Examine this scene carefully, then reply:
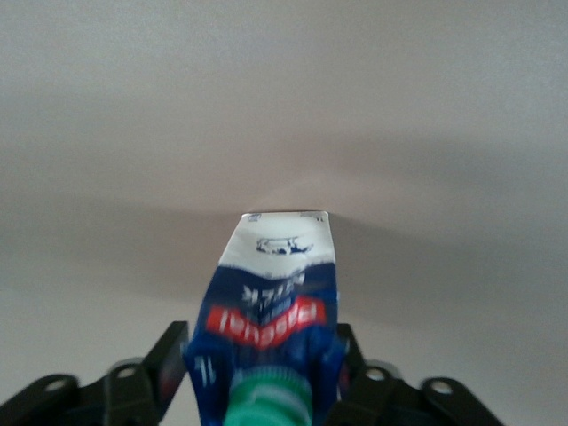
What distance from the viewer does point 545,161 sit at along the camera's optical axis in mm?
263

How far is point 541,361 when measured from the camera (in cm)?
33.0

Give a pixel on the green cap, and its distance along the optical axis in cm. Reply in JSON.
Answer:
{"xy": [271, 399], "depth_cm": 12.8}

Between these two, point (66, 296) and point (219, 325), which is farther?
point (66, 296)

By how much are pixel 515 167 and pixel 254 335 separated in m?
0.240

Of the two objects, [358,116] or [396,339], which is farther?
[396,339]

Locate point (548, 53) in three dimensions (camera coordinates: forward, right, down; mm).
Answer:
(237, 182, -112)

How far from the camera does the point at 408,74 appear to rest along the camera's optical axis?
0.810 ft

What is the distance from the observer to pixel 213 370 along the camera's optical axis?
5.68 inches

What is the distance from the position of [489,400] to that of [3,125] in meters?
0.521

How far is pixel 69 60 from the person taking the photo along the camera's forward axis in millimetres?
257

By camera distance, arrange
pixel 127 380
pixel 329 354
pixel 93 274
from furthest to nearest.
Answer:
pixel 93 274 > pixel 329 354 > pixel 127 380

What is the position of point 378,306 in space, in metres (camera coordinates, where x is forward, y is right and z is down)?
(0.319, 0.086, 0.086)

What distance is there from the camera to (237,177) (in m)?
0.282

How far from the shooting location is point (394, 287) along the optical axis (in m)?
0.310

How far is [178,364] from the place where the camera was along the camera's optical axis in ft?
0.472

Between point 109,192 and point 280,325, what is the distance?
212mm

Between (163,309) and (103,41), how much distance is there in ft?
0.776
